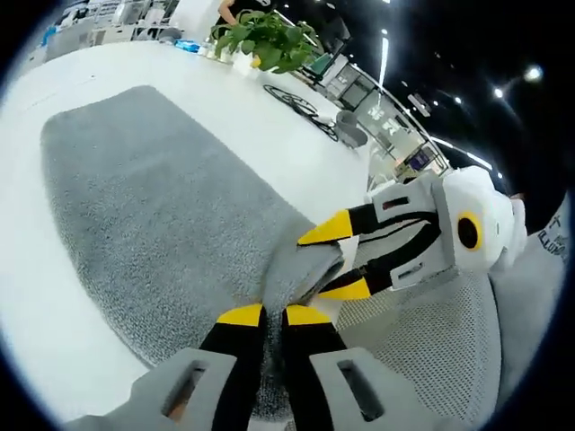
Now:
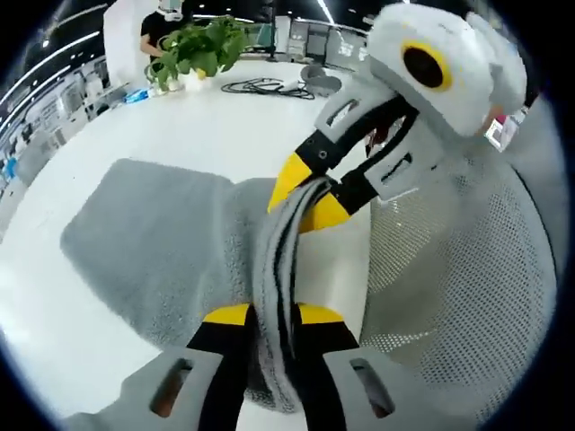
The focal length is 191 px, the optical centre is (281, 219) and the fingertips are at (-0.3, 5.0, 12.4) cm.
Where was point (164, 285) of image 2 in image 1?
[143, 241]
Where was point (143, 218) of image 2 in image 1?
[146, 156]
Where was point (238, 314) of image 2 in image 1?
[252, 315]
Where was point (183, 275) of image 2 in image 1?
[172, 241]
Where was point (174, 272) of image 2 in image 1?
[162, 233]
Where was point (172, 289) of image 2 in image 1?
[151, 250]
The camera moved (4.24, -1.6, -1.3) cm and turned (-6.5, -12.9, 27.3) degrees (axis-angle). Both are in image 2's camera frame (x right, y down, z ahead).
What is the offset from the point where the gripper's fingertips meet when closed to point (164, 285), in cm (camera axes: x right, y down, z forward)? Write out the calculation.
Same point in image 1: (143, 241)
Lens distortion: too large to triangulate
Depth by eye ≈ 13.0 cm
Right of the camera ≈ -9.6 cm
Down from the camera ≈ 5.5 cm
From the fingertips = (right, down, depth) - fingertips = (-9.6, 5.5, 13.0) - (-0.3, 5.0, 12.4) = (-9.3, 0.5, 0.6) cm
Would closing now pinch that exact spot? no
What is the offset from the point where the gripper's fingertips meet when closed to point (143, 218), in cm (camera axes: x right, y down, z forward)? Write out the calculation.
Same point in image 1: (146, 156)
Lens distortion: large, but it has little effect on this depth
Corrected for the turn = (146, 156) rotated by (6.5, 12.9, -27.3) degrees = (183, 195)
Disparity in x = 183 - 143 = 40 px
Pixels from centre = 183 - 281 = -98 px
Depth = (focal length · move right - pixels from centre · move ahead) / disparity = (191 · 4.24 - (-98) · (-1.3)) / 40 = (809.84 - 127.4) / 40 = 682.44 / 40 = 17.1 cm
Right of the camera ≈ -15.2 cm
Down from the camera ≈ -0.1 cm
From the fingertips = (right, down, depth) - fingertips = (-15.2, -0.1, 17.1) - (-0.3, 5.0, 12.4) = (-14.9, -5.1, 4.7) cm
Would closing now pinch that exact spot? no
